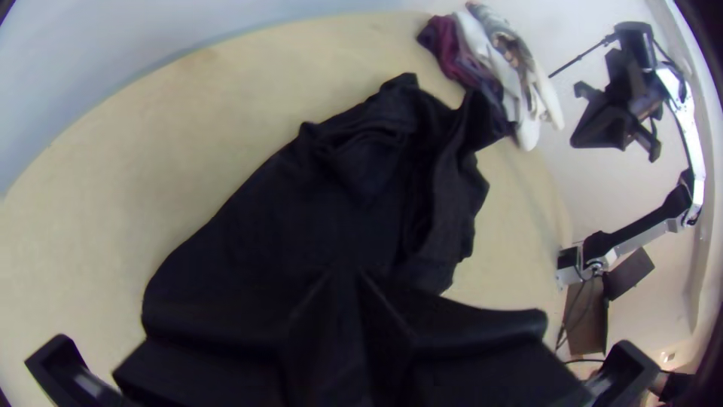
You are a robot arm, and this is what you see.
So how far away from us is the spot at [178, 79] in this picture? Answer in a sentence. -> From the viewpoint of this photo, the spot at [178, 79] is 7.2 inches away.
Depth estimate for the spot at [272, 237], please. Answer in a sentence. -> From the viewpoint of this photo, the spot at [272, 237] is 6.3 inches away.
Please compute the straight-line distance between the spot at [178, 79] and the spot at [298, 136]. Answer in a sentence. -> Measured in 3D, the distance from the spot at [178, 79] to the spot at [298, 136] is 5.1 inches.
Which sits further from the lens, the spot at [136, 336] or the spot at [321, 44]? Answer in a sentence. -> Measured from the camera, the farther of the spot at [321, 44] and the spot at [136, 336] is the spot at [321, 44].
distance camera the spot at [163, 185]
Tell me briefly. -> The spot at [163, 185] sits 6.2 inches from the camera.
